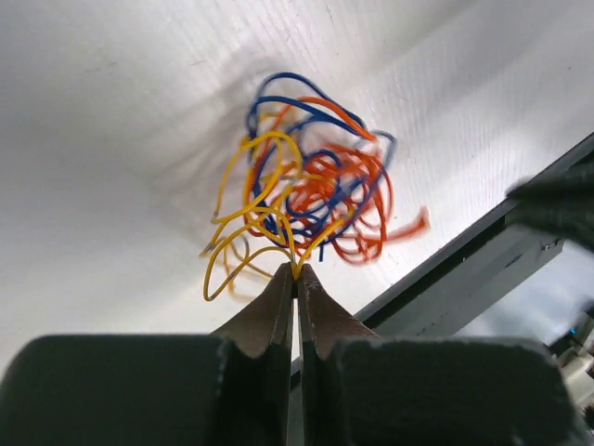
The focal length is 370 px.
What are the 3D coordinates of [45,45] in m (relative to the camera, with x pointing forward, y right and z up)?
(0.099, -0.069, 0.050)

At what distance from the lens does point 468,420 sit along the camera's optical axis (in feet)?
0.10

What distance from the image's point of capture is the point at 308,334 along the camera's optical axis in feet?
0.26

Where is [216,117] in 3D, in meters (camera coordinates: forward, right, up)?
(0.133, -0.030, 0.041)

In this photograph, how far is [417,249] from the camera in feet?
0.85

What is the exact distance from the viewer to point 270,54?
12.8 cm

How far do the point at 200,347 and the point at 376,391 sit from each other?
1.6 cm

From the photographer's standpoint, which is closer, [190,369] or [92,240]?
[190,369]

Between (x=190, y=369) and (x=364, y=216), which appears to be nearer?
(x=190, y=369)

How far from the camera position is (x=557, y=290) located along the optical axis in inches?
19.50

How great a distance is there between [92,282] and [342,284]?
14.7 cm

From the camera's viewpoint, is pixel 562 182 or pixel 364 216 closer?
pixel 562 182

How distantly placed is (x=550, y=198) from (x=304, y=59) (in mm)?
107

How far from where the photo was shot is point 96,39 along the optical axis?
102 mm

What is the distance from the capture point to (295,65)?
0.13m

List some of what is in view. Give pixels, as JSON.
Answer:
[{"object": "cables", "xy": [305, 196]}]

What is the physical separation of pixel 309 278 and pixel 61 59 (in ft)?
0.32

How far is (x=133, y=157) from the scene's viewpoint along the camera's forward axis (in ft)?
0.42
